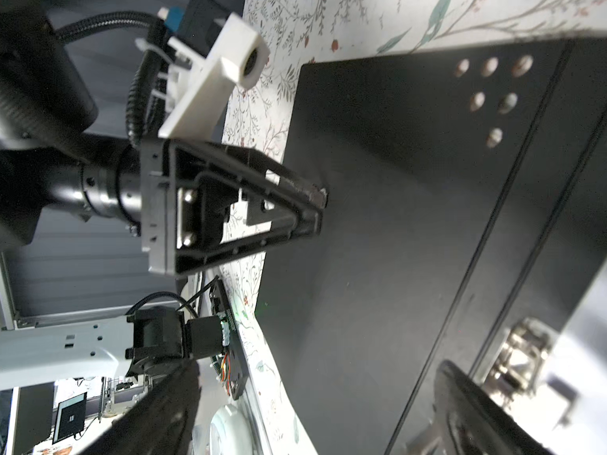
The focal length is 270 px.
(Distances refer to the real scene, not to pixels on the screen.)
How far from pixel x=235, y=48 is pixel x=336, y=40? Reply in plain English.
The segment joining pixel x=336, y=40 and pixel x=235, y=48 has a length of 116 mm.

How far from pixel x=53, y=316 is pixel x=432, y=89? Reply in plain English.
The segment joining pixel x=432, y=89 and pixel x=53, y=316 has a length of 888 mm.

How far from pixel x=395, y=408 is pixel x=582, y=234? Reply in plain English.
The segment joining pixel x=582, y=234 and pixel x=395, y=408 has a length of 136 mm.

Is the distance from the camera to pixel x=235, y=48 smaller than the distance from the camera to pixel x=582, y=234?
no

